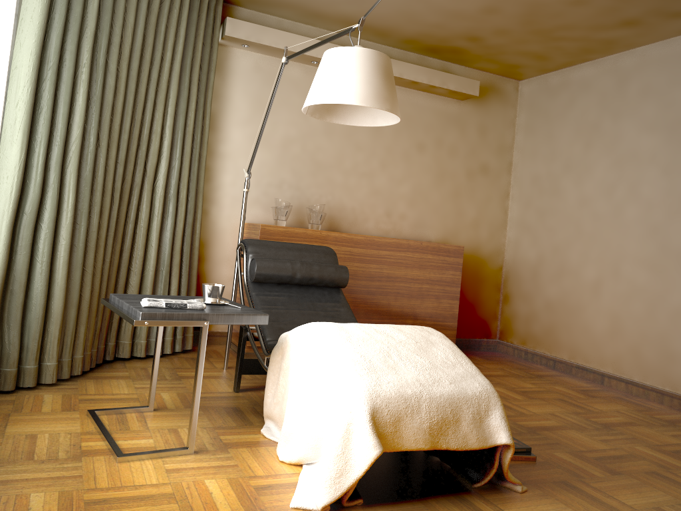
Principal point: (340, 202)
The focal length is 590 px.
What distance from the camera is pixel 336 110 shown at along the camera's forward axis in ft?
9.37

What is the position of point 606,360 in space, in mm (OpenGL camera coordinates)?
(1924, -1143, -4243)

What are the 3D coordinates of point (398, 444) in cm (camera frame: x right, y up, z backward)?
(19, -79, -192)

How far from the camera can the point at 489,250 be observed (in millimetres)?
5276

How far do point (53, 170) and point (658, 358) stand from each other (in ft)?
12.5

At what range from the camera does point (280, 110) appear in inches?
176

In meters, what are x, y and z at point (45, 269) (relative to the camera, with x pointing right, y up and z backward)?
(-1.39, -0.32, -2.77)

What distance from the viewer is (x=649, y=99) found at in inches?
165

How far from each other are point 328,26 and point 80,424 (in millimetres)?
3281

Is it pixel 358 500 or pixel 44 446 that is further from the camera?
pixel 44 446

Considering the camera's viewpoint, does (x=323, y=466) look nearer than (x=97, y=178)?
Yes

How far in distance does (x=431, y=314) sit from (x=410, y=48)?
216cm

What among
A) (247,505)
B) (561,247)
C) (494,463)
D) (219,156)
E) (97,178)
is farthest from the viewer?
(561,247)

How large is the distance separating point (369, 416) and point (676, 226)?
2974mm

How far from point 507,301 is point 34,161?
4.00m

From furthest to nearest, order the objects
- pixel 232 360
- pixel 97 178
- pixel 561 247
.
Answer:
1. pixel 561 247
2. pixel 232 360
3. pixel 97 178

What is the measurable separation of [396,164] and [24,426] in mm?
3319

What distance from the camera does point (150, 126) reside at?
354 centimetres

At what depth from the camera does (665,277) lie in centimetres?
391

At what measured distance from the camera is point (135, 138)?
3.37 metres

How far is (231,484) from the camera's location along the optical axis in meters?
1.97

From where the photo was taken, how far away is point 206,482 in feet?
6.45

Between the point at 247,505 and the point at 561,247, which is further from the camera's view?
the point at 561,247
